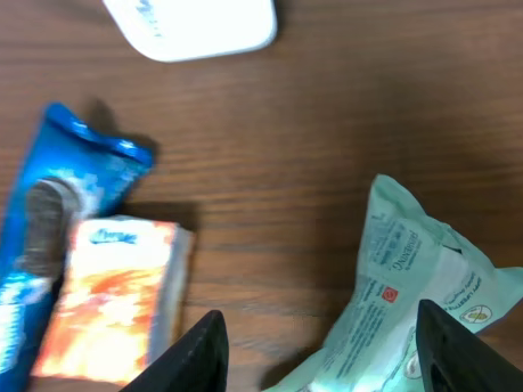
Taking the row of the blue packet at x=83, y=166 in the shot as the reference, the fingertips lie below it.
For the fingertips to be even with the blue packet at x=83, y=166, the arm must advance 10.4 centimeters.
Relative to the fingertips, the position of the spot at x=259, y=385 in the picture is lower.
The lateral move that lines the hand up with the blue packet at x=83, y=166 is 11.6 centimeters left.
